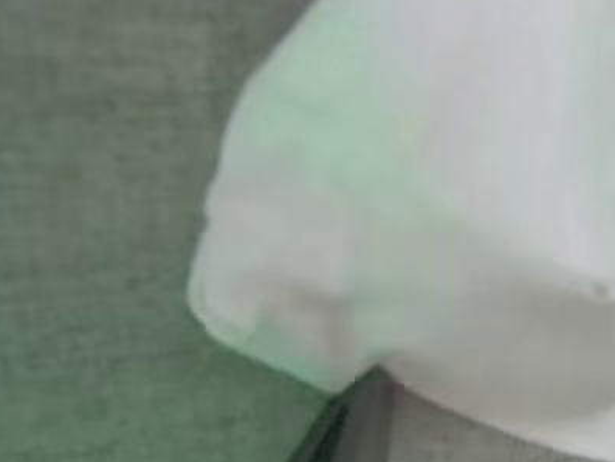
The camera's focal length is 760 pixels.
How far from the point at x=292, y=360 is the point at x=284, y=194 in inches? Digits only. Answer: 0.9
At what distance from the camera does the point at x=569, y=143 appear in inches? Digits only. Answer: 4.3
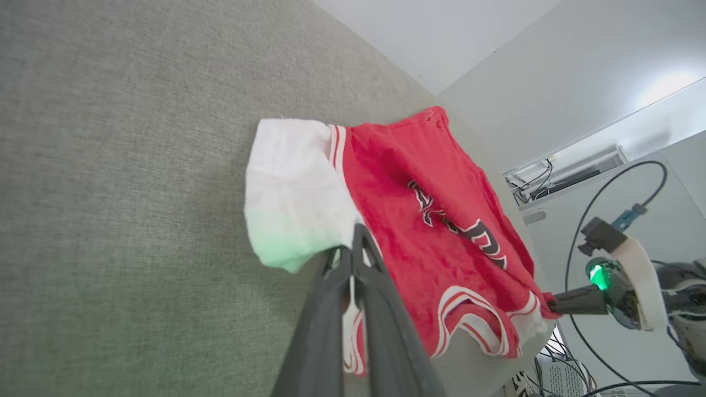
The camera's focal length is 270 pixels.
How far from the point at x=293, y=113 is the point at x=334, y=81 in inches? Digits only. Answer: 3.1
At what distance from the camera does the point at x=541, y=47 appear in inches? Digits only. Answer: 28.4
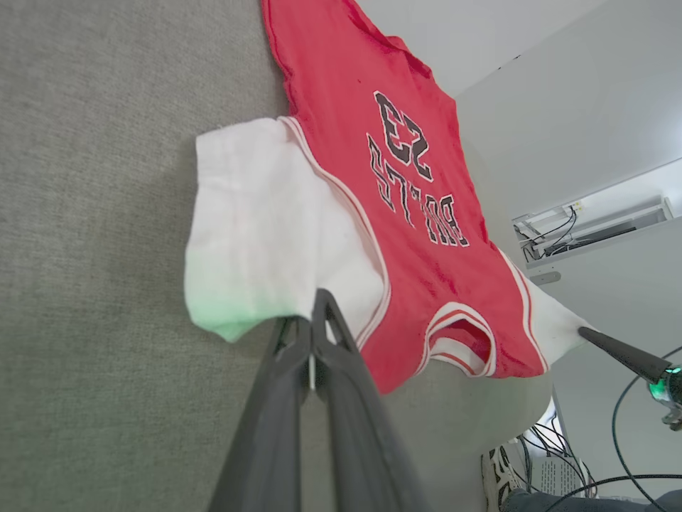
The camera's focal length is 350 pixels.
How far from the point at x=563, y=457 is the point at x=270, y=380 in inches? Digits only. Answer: 58.2
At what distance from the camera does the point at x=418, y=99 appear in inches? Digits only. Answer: 17.6
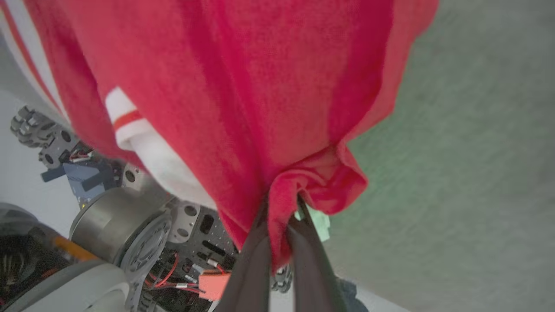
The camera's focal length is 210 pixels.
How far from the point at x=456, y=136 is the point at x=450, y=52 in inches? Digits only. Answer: 1.6
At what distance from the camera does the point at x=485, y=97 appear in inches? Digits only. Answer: 3.6
